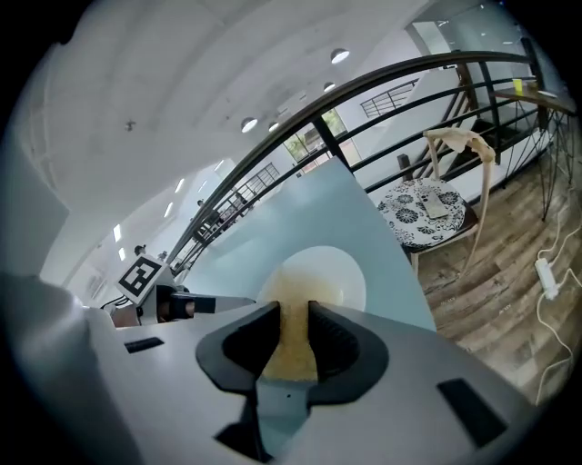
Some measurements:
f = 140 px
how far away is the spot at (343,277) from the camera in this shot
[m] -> Somewhere near 0.149m.
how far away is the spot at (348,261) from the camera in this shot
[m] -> Somewhere near 0.158m.
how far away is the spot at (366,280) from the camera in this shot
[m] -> Somewhere near 0.137m.
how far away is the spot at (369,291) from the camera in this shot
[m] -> Somewhere near 0.129m.
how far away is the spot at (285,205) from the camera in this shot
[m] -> Somewhere near 0.496m.
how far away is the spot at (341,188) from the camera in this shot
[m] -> Somewhere near 0.320m.
